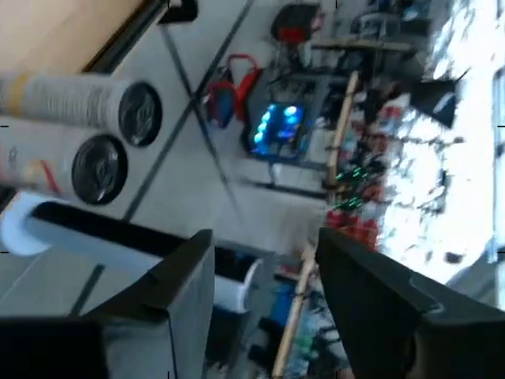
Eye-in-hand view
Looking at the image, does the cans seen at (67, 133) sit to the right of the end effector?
no
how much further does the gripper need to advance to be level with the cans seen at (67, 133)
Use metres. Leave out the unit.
0.135
